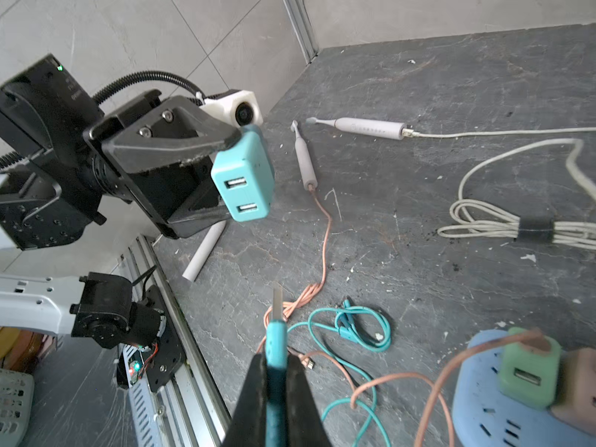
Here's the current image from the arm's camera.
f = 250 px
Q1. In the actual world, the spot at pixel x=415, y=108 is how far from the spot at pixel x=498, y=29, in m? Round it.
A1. 0.20 m

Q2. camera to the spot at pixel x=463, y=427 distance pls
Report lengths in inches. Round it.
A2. 8 in

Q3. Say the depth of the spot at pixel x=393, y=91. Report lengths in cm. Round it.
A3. 49 cm

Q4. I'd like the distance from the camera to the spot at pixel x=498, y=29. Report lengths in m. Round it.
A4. 0.47 m

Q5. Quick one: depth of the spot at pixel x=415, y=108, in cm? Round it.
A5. 45 cm

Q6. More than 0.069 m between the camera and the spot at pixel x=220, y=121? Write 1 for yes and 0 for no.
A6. 1

